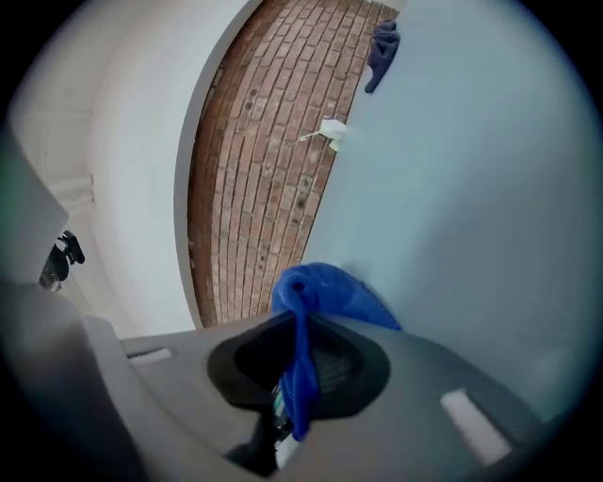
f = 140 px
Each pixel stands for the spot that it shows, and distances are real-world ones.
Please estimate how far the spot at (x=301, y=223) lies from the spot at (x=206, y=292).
87.9 centimeters
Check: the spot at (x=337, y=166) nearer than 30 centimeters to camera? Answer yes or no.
no
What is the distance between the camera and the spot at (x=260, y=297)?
87.1 centimeters
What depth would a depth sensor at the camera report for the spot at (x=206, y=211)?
66.8 centimeters
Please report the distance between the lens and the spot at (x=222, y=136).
52.2 centimeters
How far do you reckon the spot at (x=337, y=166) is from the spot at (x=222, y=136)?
55.6 centimeters
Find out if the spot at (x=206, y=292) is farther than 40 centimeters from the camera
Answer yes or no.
yes
